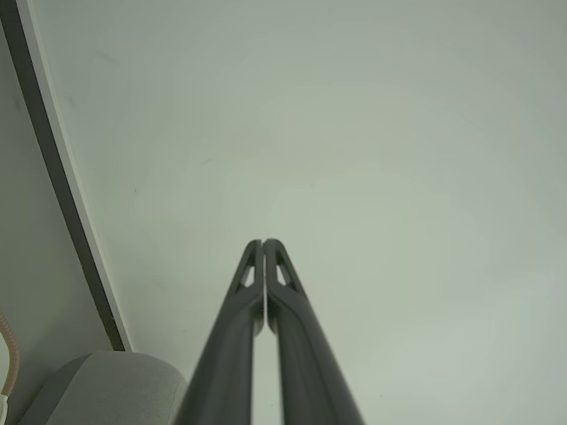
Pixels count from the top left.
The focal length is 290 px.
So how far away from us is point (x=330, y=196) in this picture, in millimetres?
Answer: around 678 millimetres
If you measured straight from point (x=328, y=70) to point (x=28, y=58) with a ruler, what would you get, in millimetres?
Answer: around 583 millimetres
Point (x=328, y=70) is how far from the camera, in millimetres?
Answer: around 562 millimetres
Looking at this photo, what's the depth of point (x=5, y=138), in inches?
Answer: around 20 inches
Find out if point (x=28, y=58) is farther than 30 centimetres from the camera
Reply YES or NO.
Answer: YES
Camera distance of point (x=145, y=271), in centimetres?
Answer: around 76 centimetres
